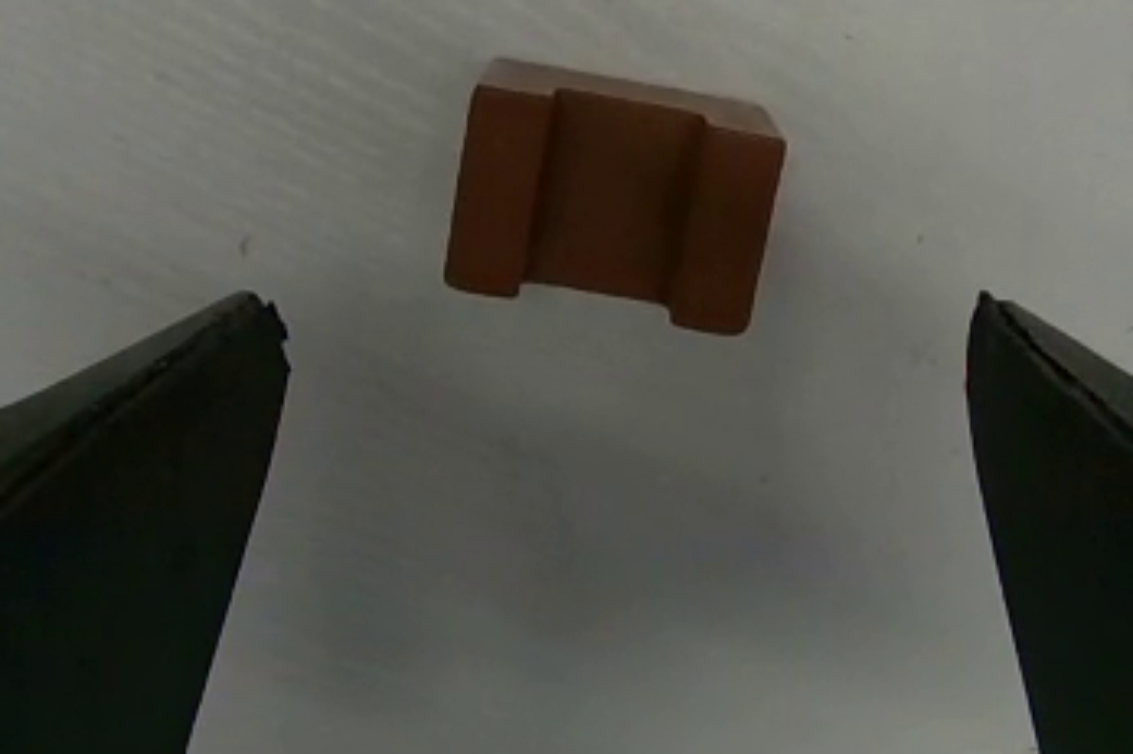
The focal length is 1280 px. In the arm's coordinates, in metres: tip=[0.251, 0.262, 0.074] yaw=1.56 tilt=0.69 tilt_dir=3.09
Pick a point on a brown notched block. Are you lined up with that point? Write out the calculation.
Brown notched block: pixel (599, 184)
Spot straight below the gripper: (625, 249)
Gap right in the image ≈ -0.004 m
Gap up in the image ≈ 0.010 m
Image right, in the arm's axes = (cos(yaw), sin(yaw)) = (cos(1.56), sin(1.56)) = (0.011, 1.000)
Image up, in the arm's axes = (-sin(yaw), cos(yaw)) = (-1.000, 0.011)
Move = gap right * image right + gap up * image up = -0.004 * (0.011, 1.000) + 0.010 * (-1.000, 0.011) = (-0.010, -0.004) m
Target = tip + move = (0.251, 0.262) + (-0.010, -0.004) = (0.241, 0.258) m
Distance to move = sqrt((-0.010)^2 + (-0.004)^2) = 0.011 m
Lined up (within 0.02 m)? 0.011 < 0.02, so yes
